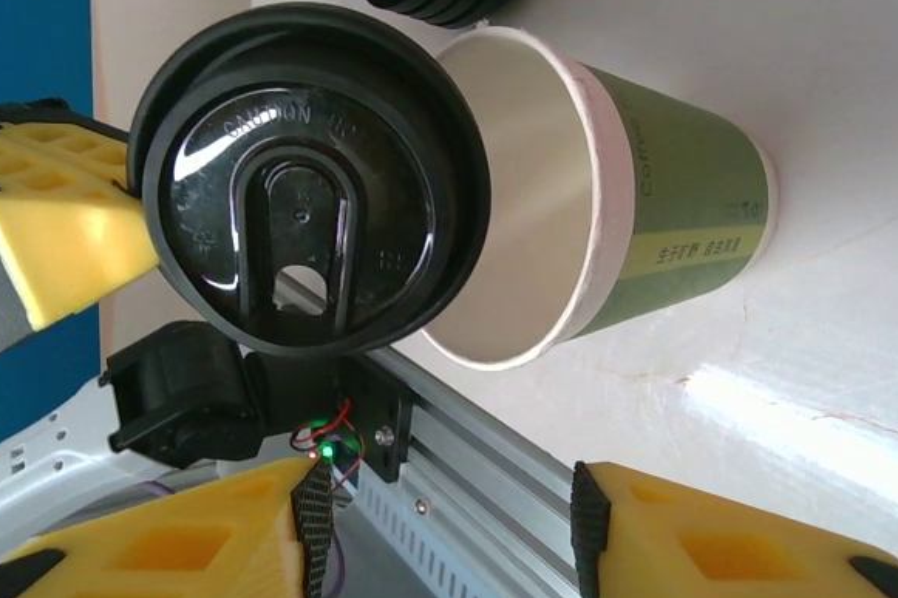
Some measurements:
[request] To set a cup at the far left of the pair in the image, next to which object should it go, the cup at (x=634, y=201) or the black lid at (x=308, y=152)?
[reply] the black lid
[request] Of the black lid at (x=308, y=152) or the cup at (x=634, y=201), which would a left-moving sweep hit last?
[reply] the black lid
